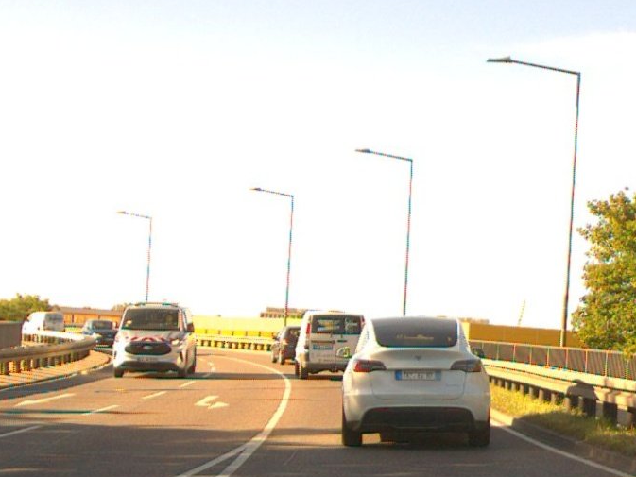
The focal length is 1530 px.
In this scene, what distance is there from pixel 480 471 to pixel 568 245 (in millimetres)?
26936

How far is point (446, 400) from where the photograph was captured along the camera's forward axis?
1847 cm

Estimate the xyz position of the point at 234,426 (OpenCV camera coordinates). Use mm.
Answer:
(-1293, 2787, 23870)

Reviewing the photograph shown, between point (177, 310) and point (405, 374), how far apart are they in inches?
1042

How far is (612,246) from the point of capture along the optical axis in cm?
4380

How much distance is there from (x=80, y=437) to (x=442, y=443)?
505 cm

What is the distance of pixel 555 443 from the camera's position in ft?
66.1

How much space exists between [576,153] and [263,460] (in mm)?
26786

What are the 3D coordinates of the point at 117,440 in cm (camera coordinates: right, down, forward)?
(-270, 261, 2088)

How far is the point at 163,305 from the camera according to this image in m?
45.0

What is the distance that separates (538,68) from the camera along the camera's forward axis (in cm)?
4298

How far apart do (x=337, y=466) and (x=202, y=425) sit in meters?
7.17

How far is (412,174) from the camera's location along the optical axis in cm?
6776

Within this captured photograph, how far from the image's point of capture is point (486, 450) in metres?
19.1

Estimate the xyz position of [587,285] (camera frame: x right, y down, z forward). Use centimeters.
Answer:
(741, 122, 4155)

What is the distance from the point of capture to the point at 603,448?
58.7ft

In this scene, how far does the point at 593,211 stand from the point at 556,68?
400 cm

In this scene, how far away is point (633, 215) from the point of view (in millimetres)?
42547
